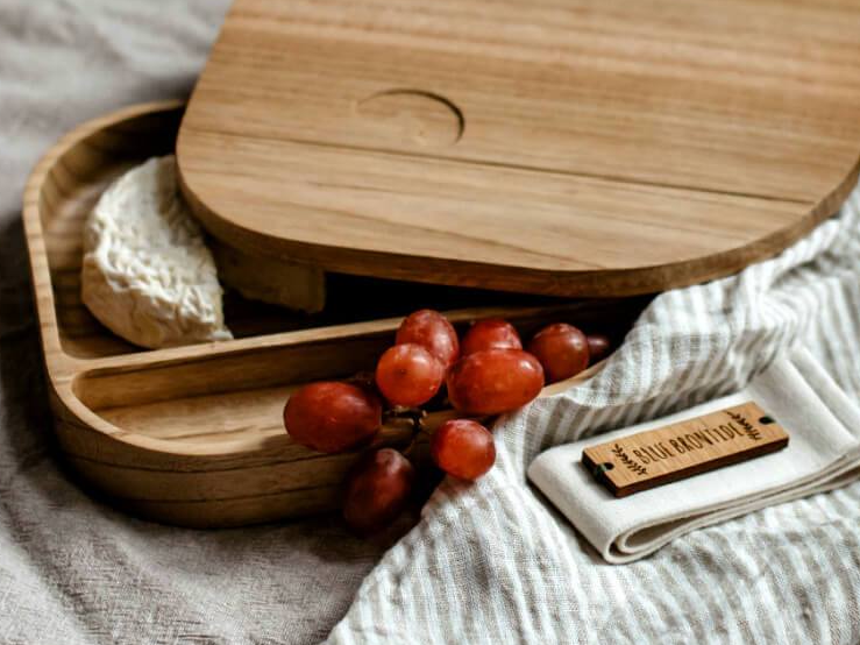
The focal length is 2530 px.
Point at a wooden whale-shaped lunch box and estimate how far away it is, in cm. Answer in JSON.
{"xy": [470, 162], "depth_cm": 71.5}
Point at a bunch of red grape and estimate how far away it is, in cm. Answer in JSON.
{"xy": [417, 389], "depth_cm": 64.1}
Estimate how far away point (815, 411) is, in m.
0.671
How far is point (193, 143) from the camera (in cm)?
71.6
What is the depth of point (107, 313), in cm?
69.0
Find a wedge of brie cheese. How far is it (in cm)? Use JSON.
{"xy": [150, 263], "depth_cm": 69.1}
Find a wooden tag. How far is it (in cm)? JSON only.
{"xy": [683, 448], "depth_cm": 65.5}
